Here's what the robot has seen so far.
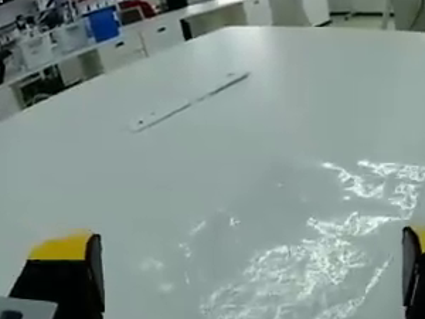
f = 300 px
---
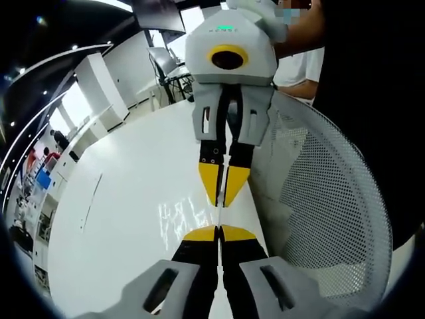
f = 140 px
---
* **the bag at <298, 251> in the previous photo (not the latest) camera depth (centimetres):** 24
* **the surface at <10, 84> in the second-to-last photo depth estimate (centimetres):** 178
